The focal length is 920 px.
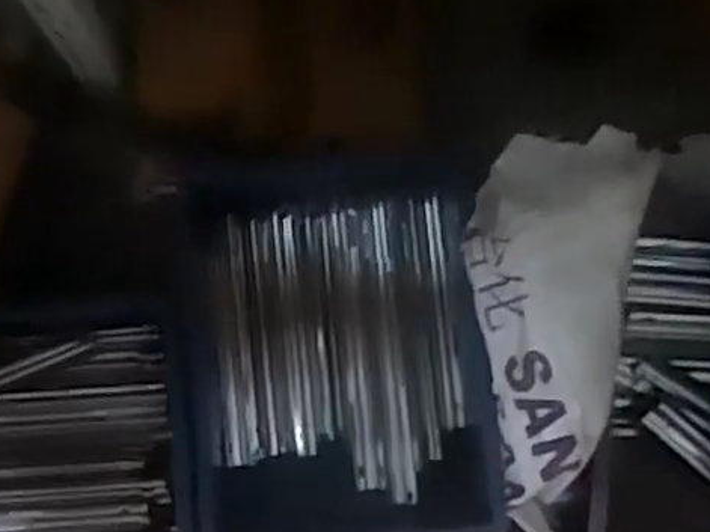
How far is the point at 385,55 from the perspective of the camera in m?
1.09

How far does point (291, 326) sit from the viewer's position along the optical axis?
1.05 m

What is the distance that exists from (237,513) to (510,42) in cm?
62.4

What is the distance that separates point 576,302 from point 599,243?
0.06 meters

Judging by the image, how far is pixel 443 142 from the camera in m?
1.10

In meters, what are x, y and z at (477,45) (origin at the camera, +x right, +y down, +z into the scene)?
(0.140, -0.255, 1.108)

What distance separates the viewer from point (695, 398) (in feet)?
3.42

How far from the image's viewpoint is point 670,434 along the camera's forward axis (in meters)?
1.03

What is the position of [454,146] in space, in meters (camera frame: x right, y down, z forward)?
(0.114, -0.138, 1.102)

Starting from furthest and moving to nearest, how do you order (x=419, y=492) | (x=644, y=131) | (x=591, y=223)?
(x=644, y=131)
(x=419, y=492)
(x=591, y=223)

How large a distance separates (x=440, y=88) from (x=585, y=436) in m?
0.45

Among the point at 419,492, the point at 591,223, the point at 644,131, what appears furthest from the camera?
the point at 644,131

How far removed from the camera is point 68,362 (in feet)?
3.25

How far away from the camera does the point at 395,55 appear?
1094 millimetres

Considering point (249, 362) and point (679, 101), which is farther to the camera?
point (679, 101)

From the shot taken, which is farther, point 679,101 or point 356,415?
point 679,101

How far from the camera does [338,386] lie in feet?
3.41

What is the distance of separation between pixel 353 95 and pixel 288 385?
341 millimetres

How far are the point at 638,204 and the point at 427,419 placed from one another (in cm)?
32.5

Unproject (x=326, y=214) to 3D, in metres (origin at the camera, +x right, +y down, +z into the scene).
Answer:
(-0.033, -0.058, 1.062)

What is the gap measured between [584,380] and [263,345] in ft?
1.19

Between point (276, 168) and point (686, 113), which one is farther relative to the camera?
point (686, 113)

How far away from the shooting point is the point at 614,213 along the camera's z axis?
84.9 centimetres
